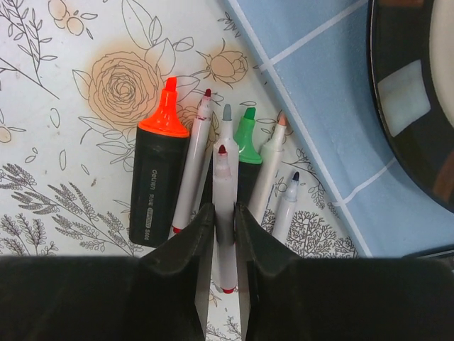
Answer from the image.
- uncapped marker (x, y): (225, 167)
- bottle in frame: nope
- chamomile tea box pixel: not in this picture
